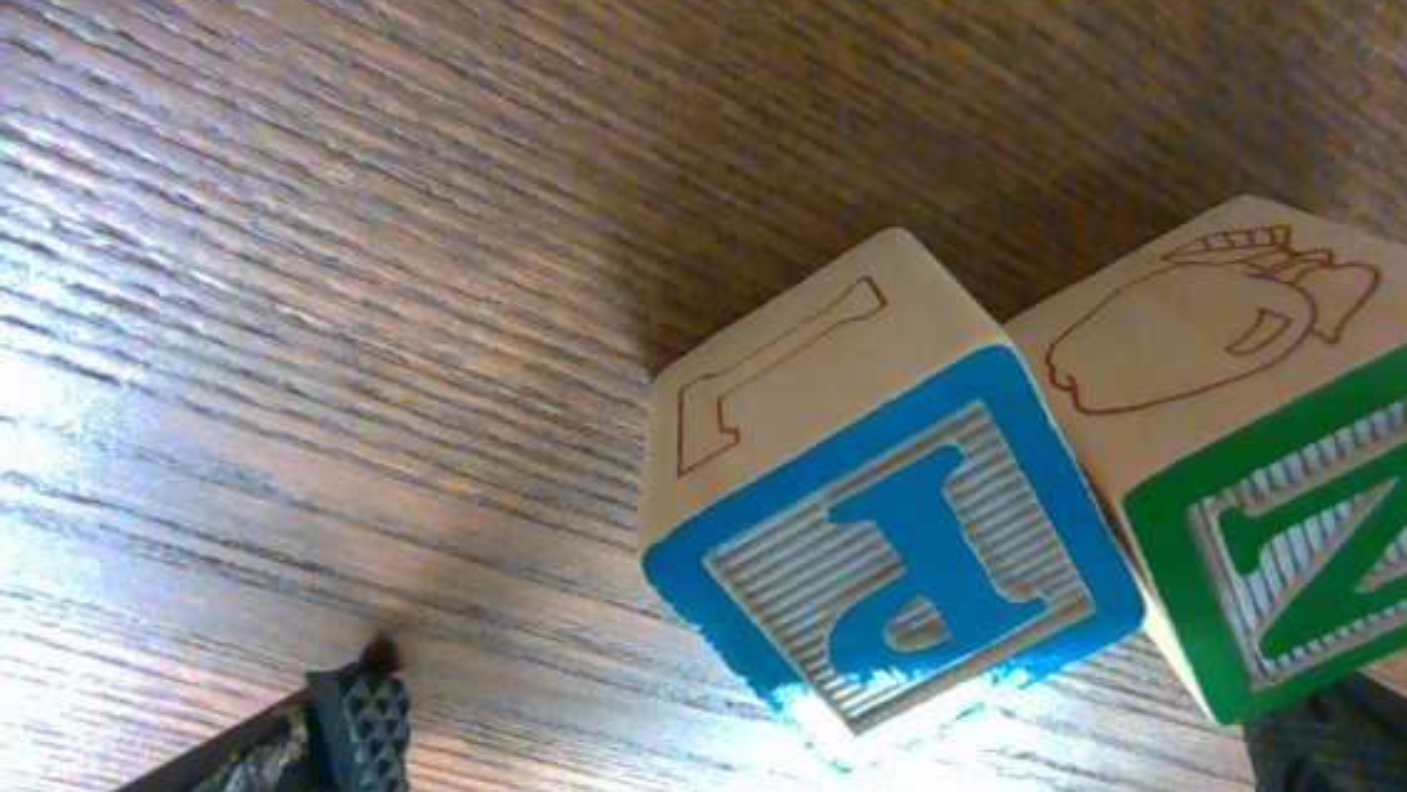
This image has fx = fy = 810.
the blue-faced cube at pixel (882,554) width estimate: 2.9 centimeters.
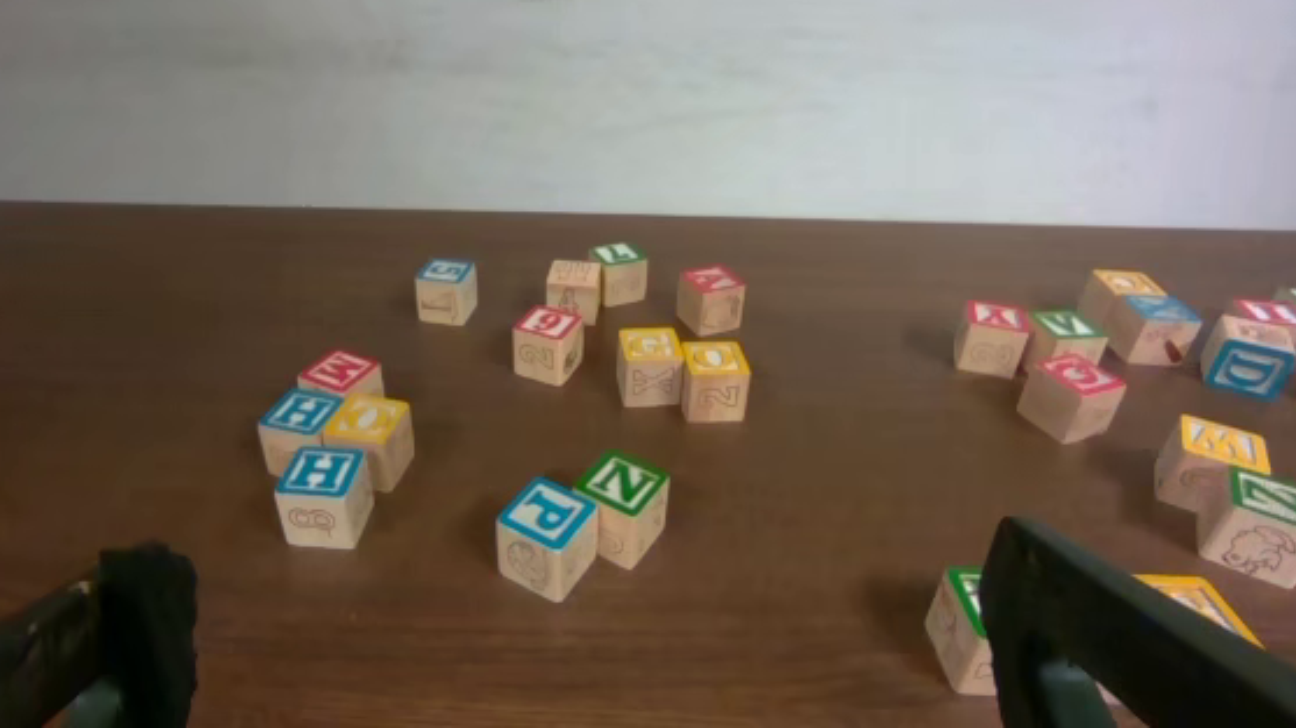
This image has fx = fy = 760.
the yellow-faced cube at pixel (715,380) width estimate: 3.1 centimeters.
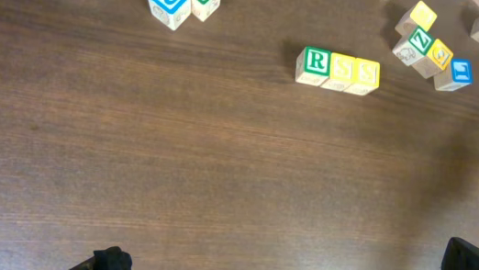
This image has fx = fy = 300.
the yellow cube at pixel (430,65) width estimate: 2.9 centimeters.
